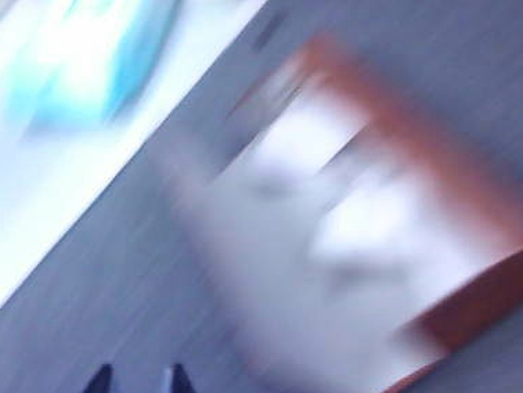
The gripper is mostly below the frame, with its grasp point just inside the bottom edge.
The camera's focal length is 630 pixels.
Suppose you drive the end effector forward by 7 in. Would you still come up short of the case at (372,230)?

No.

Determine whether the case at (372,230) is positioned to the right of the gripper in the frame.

Yes.

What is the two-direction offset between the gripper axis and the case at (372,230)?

3.0 in right, then 3.4 in down.

